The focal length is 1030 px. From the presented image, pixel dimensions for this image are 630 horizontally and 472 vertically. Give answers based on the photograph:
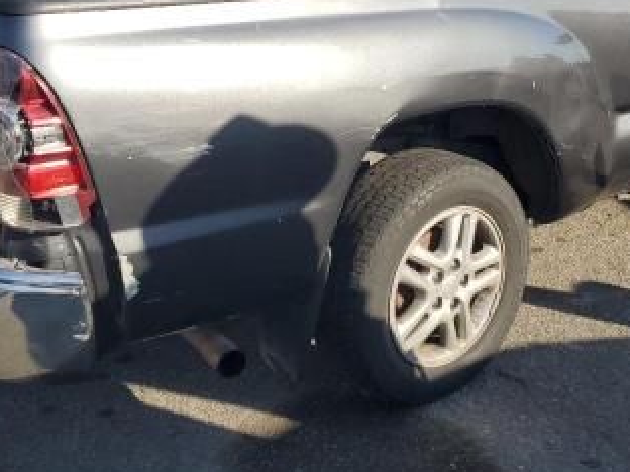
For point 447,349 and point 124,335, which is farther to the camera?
point 447,349

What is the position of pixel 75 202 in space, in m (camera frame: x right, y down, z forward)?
(-0.55, -0.08, 2.43)

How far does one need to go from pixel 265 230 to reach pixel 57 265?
55cm

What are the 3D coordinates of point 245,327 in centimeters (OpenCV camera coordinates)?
(-20, 27, 312)

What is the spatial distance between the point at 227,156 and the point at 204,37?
30cm

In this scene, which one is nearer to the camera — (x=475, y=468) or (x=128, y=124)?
(x=128, y=124)

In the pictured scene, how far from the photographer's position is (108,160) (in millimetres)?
2417

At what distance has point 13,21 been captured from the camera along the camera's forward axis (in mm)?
2302

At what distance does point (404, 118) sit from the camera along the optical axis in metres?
2.92

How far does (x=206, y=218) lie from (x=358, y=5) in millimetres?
708

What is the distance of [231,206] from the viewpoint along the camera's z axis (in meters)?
2.66

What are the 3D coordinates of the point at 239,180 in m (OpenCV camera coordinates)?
(-0.19, -0.14, 2.63)

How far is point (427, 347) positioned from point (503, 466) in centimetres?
47

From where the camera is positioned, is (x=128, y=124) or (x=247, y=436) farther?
(x=247, y=436)

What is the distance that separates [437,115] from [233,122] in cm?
89

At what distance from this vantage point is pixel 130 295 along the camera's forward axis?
256cm

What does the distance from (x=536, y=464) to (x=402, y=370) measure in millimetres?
472

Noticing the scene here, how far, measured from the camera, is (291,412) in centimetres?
332

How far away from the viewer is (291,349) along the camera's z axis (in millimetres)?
2966

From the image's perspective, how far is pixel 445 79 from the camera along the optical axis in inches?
116

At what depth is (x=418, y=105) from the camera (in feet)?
9.58
